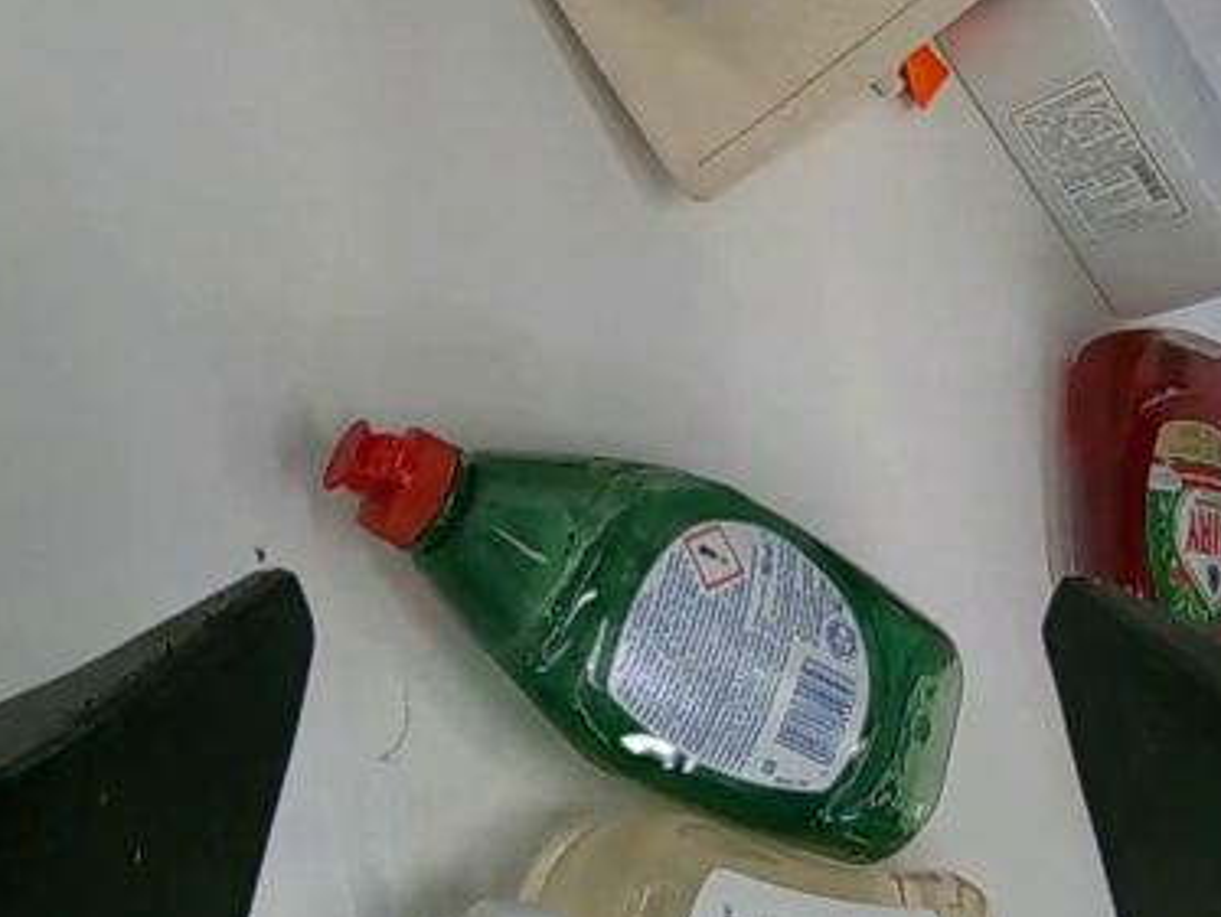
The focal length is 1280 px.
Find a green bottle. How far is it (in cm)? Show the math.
Location: (703, 644)
Edges: (583, 752), (696, 477)
Size in the image = sqrt((696 - 583)^2 + (752 - 477)^2) = 297 px
Actual size ≈ 8.3 cm
Depth = focal length * actual size / size in the image = 1280 * 8.3 / 297 = 35.8 cm
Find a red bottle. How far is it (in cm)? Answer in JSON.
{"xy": [1160, 399], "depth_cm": 51.8}
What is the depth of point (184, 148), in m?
0.333
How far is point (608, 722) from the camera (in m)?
0.339
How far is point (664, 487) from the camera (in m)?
0.360
